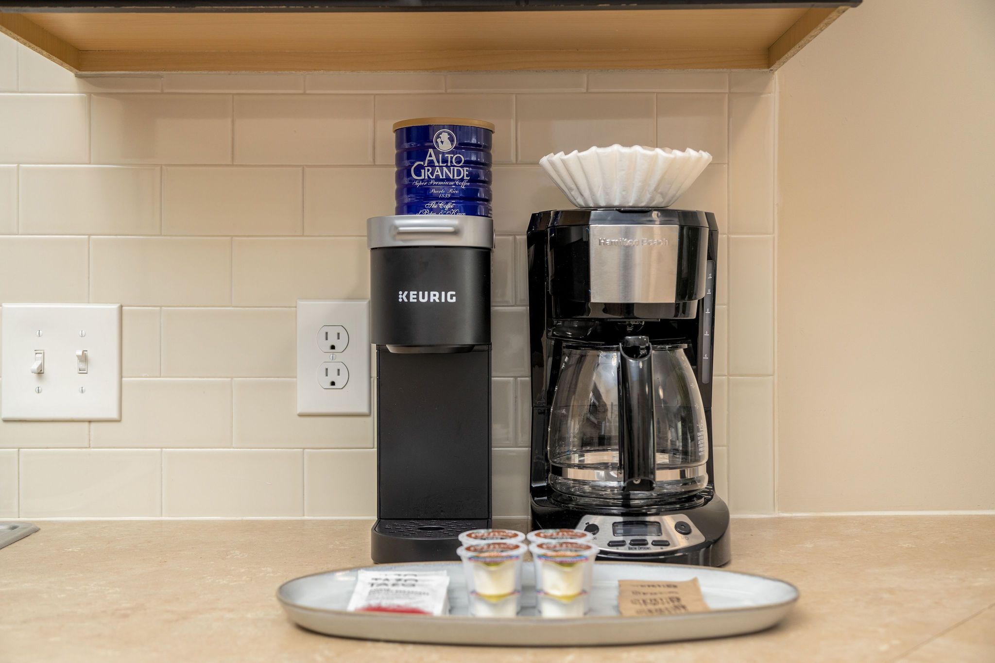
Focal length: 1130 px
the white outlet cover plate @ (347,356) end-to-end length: 12.0cm
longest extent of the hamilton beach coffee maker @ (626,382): 31.2cm
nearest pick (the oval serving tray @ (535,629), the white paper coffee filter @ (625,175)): the oval serving tray
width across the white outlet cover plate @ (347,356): 7.5cm
